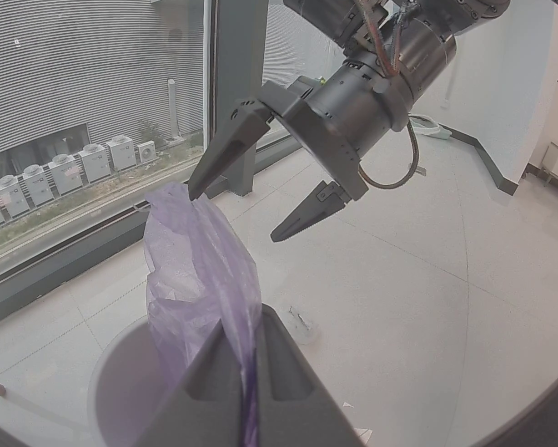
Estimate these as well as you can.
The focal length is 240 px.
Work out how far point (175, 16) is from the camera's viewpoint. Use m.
Roughly 0.452 m.
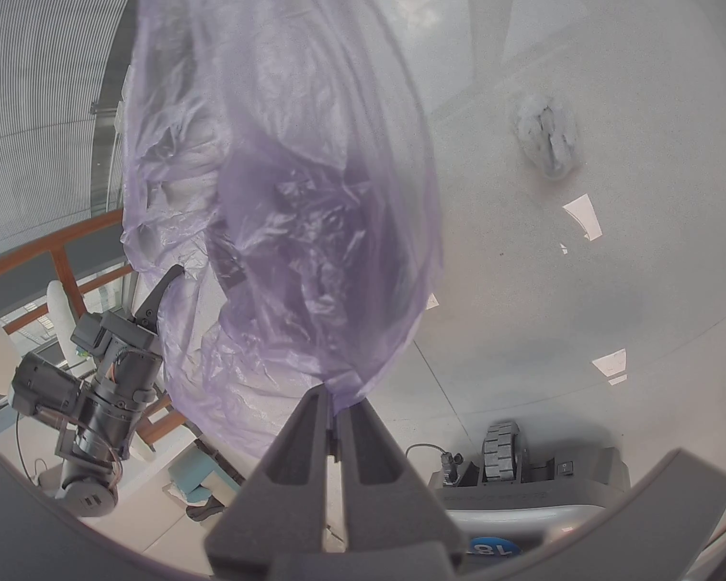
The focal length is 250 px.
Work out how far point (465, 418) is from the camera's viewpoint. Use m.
Roughly 0.517 m.
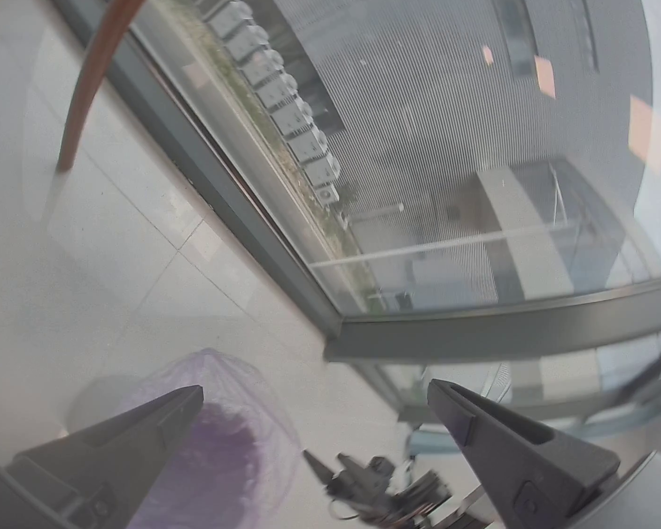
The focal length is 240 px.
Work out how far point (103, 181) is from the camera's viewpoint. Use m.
Roughly 0.306 m.
